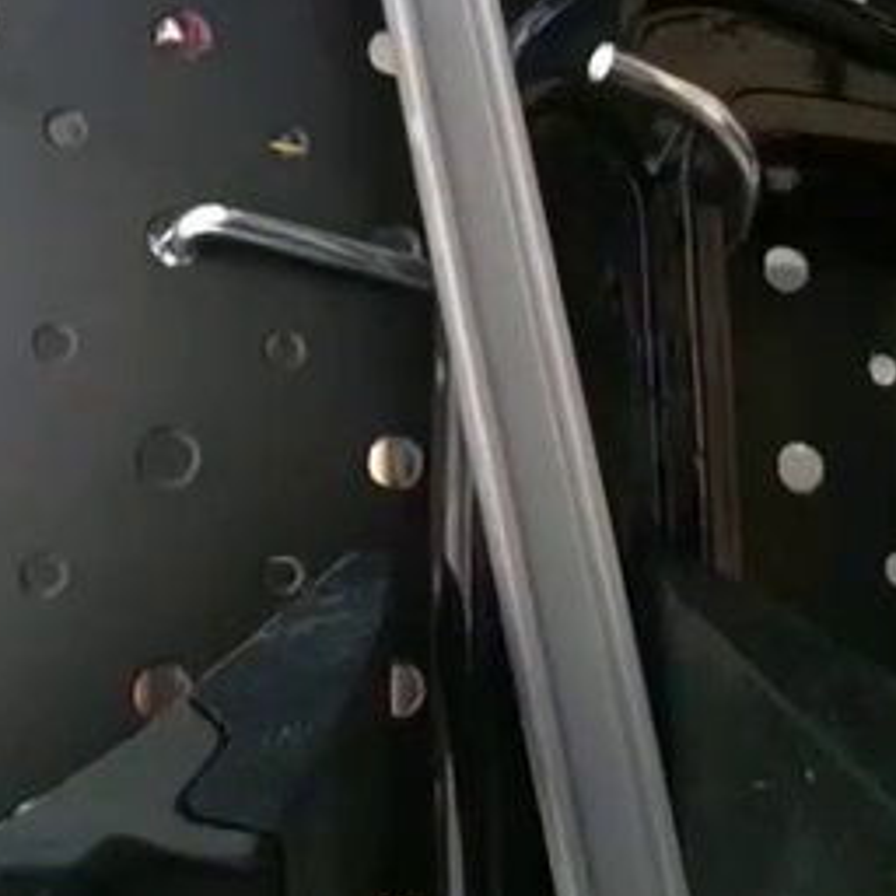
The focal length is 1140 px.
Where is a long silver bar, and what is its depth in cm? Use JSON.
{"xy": [481, 365], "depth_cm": 10.3}
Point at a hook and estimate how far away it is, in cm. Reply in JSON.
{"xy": [292, 243], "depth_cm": 12.8}
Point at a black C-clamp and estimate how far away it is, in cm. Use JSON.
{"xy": [799, 57], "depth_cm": 13.4}
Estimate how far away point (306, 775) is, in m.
0.064
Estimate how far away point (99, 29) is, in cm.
13.2
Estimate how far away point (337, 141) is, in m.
0.135
